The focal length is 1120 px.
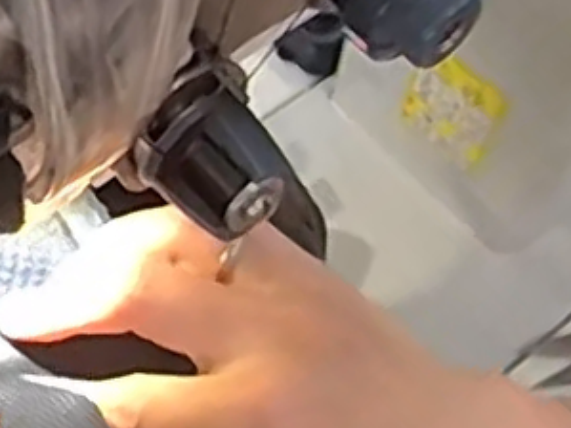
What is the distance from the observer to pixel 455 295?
0.55m

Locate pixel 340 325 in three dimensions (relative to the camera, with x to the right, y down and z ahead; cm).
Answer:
(1.5, 2.9, 29.4)

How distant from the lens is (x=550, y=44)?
44.9 cm

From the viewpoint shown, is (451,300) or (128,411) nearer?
(128,411)

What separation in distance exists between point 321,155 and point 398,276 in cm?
7.5

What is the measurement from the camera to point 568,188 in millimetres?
590

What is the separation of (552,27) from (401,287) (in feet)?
0.51

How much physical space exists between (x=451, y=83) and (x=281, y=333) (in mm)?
259

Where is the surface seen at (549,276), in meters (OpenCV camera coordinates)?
(0.129, 0.031, 0.558)

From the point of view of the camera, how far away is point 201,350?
290mm

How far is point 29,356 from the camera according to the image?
309 millimetres

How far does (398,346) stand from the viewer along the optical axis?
12.21 inches

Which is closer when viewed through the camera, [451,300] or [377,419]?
[377,419]

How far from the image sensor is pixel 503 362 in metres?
0.54

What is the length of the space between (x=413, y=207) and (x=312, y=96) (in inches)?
3.22

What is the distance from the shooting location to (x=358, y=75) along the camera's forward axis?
0.58 m

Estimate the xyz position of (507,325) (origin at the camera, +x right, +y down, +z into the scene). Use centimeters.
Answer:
(10.6, 5.4, 54.5)

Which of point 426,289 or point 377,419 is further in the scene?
point 426,289

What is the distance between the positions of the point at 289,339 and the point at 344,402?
2.1cm

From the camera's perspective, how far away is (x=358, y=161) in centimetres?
57.6
